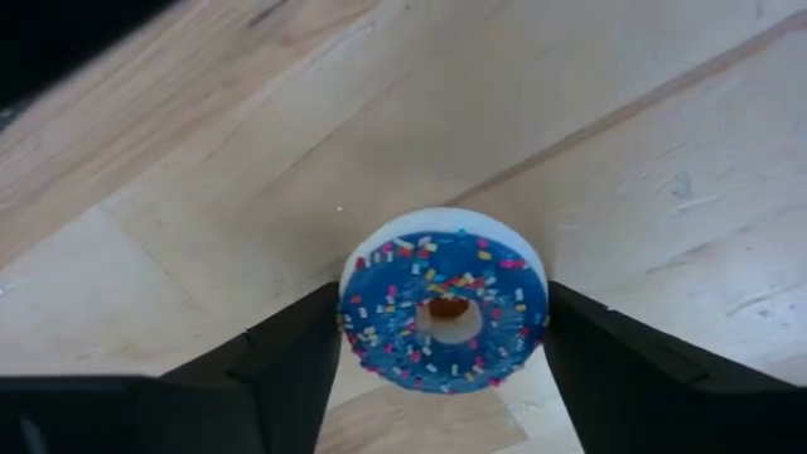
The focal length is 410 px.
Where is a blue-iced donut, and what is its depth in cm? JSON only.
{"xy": [463, 260], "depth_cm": 8.5}
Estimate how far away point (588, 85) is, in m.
0.087
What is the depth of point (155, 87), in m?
0.086
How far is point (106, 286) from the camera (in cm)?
10.9
